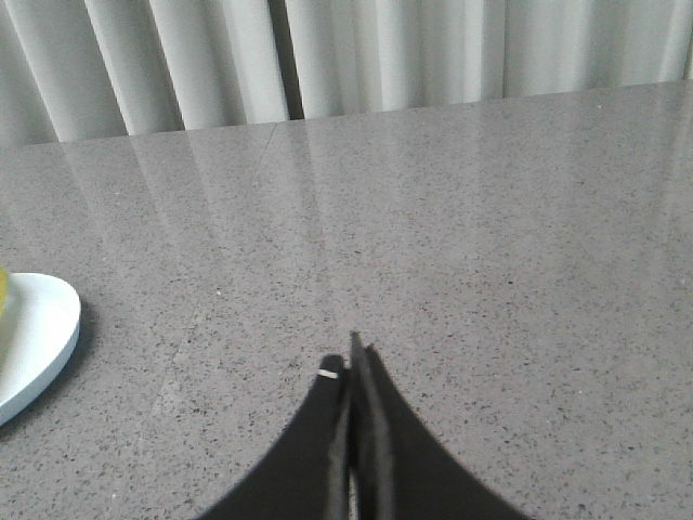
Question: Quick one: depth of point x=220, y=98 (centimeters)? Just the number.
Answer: 78.3

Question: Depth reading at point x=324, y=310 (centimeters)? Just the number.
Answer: 38.7

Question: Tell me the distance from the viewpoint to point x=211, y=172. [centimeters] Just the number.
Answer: 63.1

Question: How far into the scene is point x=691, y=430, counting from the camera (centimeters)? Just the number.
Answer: 27.2

